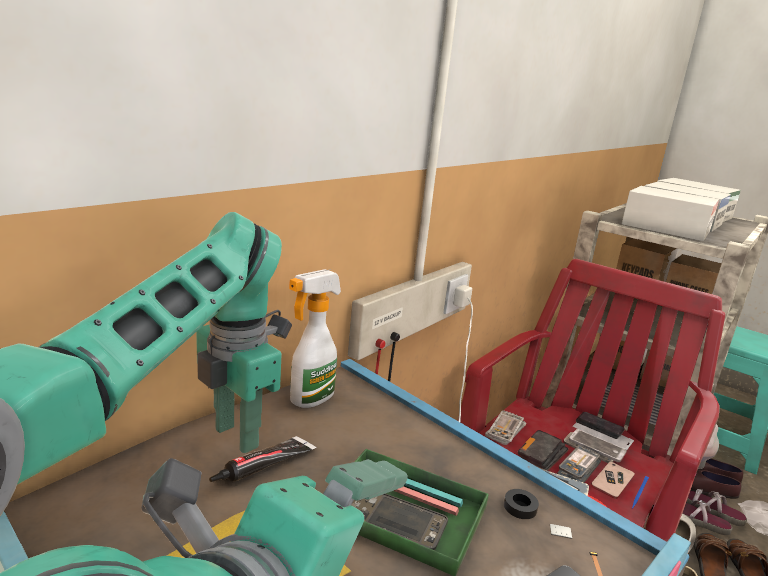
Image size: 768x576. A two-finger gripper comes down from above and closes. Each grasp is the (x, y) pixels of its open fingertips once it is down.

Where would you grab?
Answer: [[496, 498], [545, 514]]

